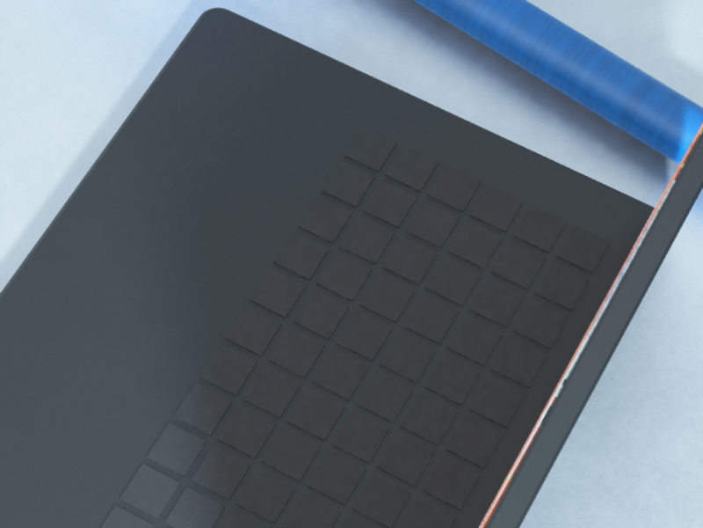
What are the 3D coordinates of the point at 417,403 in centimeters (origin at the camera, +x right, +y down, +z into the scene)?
(2.5, 5.2, 78.2)

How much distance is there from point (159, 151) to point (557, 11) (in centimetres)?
18.5

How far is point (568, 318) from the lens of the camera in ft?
2.634

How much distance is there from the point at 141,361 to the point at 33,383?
4.1 centimetres

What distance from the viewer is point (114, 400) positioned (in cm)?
78.0

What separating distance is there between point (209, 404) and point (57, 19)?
0.199 metres

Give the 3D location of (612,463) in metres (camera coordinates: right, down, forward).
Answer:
(0.099, 0.075, 0.786)

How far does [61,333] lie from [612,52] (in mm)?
254

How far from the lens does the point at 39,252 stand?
2.658 ft

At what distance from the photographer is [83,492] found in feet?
2.497

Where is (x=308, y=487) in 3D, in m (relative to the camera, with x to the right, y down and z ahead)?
(-0.016, 0.082, 0.765)

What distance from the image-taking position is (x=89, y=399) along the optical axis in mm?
780

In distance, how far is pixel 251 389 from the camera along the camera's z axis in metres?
0.783

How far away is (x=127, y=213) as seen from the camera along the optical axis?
82.0cm

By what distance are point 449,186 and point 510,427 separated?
0.352ft

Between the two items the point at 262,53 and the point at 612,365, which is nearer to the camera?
the point at 612,365

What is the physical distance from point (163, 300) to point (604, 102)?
0.648 feet

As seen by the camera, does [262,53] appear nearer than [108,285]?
No

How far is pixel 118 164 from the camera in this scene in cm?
83.1

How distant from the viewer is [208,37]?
33.98 inches
